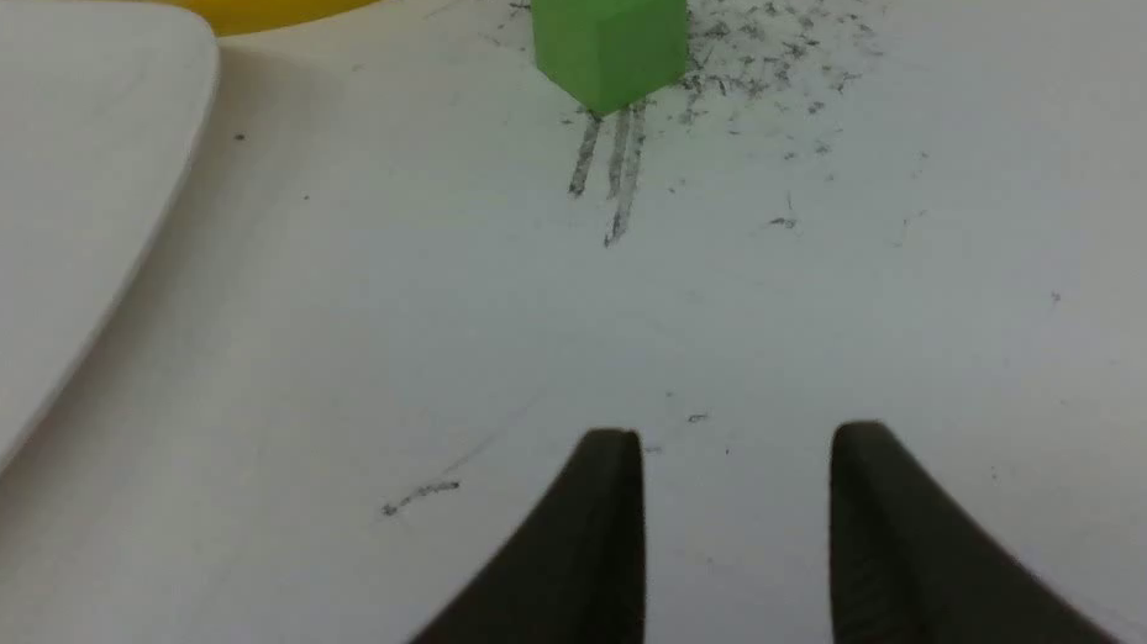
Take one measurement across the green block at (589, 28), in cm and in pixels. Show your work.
Actual size: about 4.8 cm
Endpoints: (533, 34), (688, 20)
Size in the image = sqrt((688 - 533)^2 + (34 - 20)^2) = 156 px
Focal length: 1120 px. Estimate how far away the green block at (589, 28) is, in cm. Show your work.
Depth = focal length * actual size / size in the image = 1120 * 4.8 / 156 = 34.5 cm
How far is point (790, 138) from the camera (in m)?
0.34
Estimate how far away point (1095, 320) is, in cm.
28.4
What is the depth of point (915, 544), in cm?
8.9
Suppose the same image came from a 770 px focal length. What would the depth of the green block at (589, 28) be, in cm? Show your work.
Depth = focal length * actual size / size in the image = 770 * 4.8 / 156 = 23.7 cm
